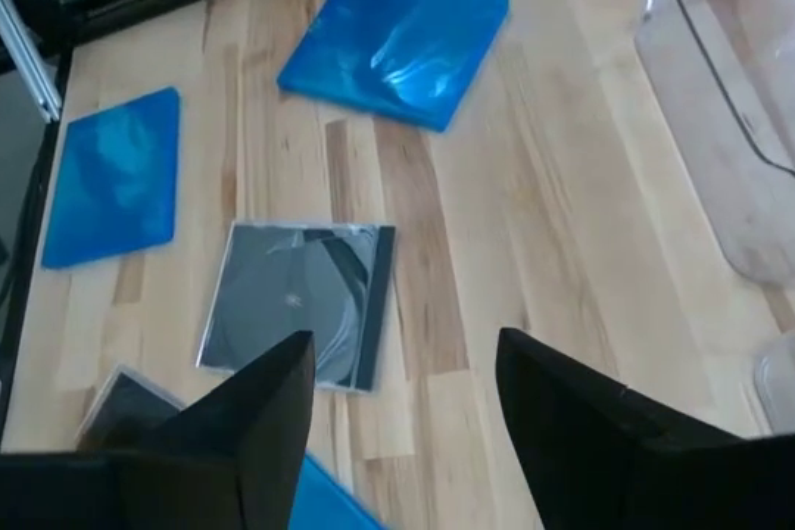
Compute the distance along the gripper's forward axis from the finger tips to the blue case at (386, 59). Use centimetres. About 36.8 centimetres.
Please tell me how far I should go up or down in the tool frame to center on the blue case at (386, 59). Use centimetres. 8.1 centimetres up.
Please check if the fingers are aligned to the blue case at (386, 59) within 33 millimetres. No
